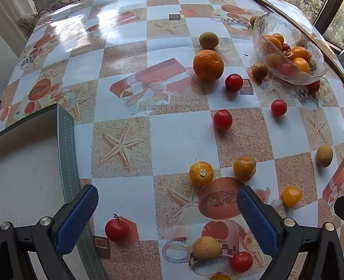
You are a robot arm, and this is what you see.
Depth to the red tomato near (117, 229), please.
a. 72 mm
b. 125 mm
b.

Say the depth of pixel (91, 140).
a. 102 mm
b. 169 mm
b.

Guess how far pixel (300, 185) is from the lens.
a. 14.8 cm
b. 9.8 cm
a.

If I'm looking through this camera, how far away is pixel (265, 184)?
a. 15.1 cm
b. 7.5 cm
a.

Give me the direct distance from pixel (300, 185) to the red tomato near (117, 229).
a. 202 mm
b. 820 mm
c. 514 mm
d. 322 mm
a.

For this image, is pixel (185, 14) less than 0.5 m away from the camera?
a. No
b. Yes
b.

